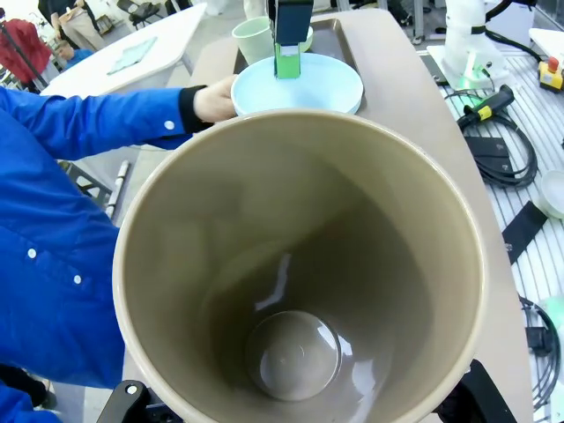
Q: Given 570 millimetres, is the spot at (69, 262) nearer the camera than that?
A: yes
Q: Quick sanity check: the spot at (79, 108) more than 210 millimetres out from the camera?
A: yes
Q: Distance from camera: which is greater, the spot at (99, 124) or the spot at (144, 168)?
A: the spot at (144, 168)
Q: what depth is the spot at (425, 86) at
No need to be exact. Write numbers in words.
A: five hundred seventy-eight millimetres
